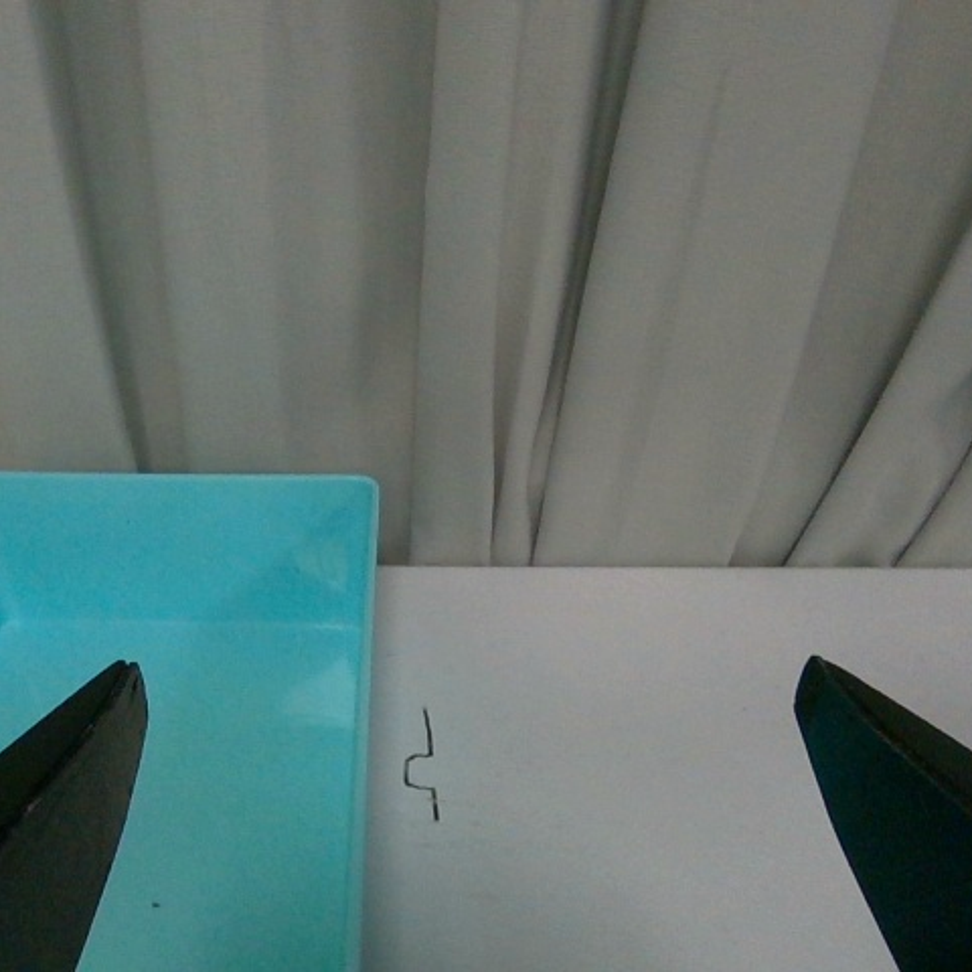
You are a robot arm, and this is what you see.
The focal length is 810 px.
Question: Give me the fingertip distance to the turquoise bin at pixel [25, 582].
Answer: 44.5 centimeters

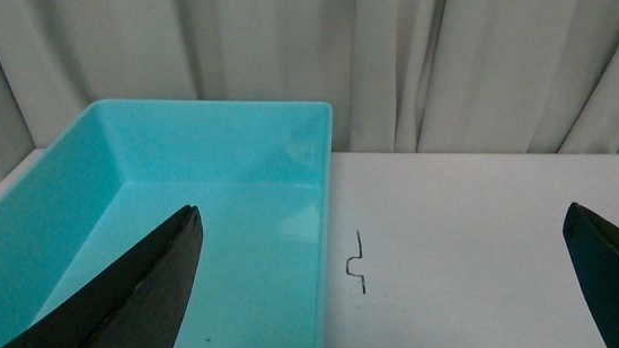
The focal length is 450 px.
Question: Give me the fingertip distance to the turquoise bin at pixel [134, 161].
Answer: 44.6 centimeters

